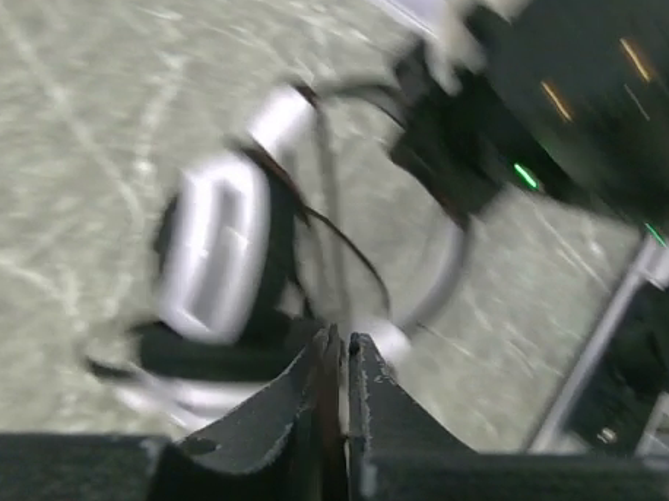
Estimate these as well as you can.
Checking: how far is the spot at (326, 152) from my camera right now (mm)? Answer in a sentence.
The distance from the camera to the spot at (326, 152) is 604 millimeters.
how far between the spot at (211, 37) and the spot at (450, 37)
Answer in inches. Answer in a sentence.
Between the spot at (211, 37) and the spot at (450, 37), the distance is 19 inches.
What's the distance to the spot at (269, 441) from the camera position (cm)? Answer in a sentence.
In this image, the depth of the spot at (269, 441) is roughly 8 centimeters.
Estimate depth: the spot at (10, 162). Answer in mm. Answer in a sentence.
Along the camera's viewing axis, the spot at (10, 162) is 536 millimeters out.
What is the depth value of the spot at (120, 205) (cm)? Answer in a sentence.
The spot at (120, 205) sits 53 centimeters from the camera.
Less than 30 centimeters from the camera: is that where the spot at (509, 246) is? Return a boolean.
False
